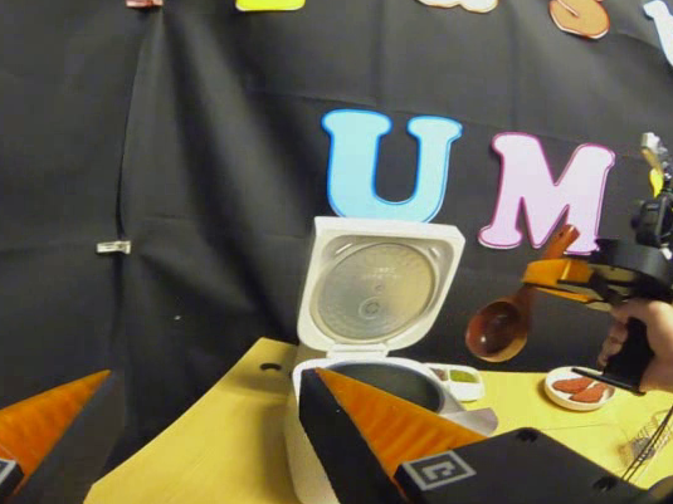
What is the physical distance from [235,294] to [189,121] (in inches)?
22.07

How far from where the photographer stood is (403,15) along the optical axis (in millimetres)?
882

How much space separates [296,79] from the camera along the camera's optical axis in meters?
0.932

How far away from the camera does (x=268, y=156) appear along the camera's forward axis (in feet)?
3.261

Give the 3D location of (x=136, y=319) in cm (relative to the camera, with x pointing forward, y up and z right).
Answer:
(104.9, -24.2, -56.0)

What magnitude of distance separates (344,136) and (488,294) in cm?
59.9

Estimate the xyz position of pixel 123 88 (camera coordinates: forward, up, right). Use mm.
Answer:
(865, 489, -542)

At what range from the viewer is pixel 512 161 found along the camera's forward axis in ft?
3.087

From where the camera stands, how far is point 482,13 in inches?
33.95

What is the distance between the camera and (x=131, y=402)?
43.50 inches

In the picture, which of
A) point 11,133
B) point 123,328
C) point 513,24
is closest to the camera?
point 11,133

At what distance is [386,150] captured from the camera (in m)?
0.968

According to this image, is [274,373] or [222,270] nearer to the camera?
[274,373]

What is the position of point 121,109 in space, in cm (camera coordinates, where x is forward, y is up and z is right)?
(87.7, 42.1, -54.9)

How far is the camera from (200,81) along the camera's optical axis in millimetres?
927

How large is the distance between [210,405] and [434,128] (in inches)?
33.90

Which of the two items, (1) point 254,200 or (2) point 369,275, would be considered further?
(1) point 254,200

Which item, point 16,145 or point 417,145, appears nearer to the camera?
point 16,145

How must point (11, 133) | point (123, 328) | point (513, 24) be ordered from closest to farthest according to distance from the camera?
1. point (11, 133)
2. point (513, 24)
3. point (123, 328)

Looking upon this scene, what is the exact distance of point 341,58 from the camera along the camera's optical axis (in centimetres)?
91.7

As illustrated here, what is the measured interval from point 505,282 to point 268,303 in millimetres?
643

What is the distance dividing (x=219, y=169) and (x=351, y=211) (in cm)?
36.5

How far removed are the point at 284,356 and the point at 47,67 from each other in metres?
0.969
